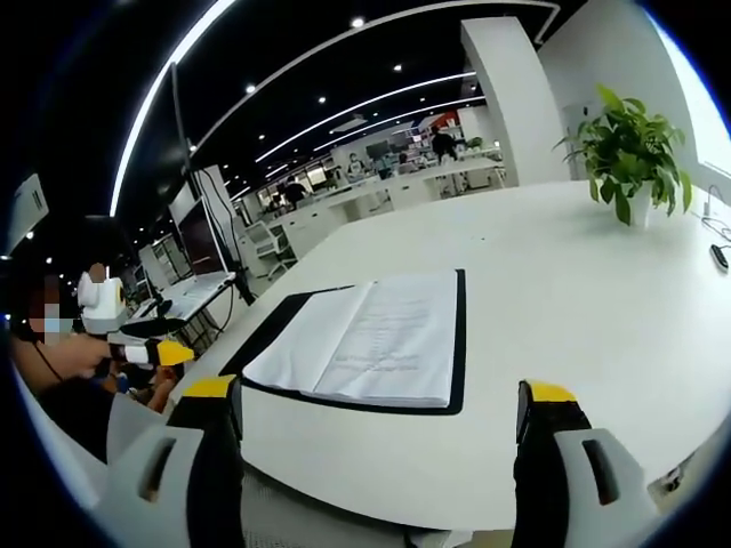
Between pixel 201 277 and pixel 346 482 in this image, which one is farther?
pixel 201 277

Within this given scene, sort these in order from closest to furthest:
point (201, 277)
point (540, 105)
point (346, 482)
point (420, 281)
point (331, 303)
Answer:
point (346, 482), point (420, 281), point (331, 303), point (201, 277), point (540, 105)

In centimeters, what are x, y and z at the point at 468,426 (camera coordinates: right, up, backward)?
(9.6, -15.2, -20.2)

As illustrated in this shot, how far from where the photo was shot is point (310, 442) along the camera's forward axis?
0.786ft

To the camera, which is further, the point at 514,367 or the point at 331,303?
the point at 331,303

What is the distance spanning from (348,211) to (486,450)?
10.753 ft

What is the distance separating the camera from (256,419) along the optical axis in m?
0.290

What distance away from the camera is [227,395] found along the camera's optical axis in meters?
0.074

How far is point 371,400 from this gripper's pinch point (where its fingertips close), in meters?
0.163

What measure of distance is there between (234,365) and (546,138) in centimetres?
318.2

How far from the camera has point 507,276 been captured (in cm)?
39.9

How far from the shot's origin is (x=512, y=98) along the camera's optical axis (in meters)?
1.745

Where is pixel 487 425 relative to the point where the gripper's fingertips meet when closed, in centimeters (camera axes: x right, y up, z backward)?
(11.0, -8.7, -6.9)

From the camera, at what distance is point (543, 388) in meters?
0.073

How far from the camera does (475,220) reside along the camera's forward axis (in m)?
0.704

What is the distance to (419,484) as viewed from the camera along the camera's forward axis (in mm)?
162

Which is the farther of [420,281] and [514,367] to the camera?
[420,281]

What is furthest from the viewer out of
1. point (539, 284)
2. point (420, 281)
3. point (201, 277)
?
point (201, 277)

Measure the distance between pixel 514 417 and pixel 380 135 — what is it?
6628mm

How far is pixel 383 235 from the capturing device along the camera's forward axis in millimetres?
871

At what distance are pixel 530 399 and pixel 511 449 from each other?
160 millimetres

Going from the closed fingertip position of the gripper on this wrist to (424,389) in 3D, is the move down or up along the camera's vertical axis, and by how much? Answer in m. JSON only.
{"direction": "down", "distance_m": 0.063}

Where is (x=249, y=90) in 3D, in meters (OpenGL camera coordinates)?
(-1.616, 2.422, -2.055)

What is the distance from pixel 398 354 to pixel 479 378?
11.5cm

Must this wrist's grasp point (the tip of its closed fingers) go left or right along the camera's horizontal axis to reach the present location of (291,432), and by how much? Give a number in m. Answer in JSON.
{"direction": "left", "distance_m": 0.115}

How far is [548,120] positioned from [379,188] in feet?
7.275

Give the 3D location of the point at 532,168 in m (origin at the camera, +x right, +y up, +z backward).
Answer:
(1.775, 1.254, -2.088)
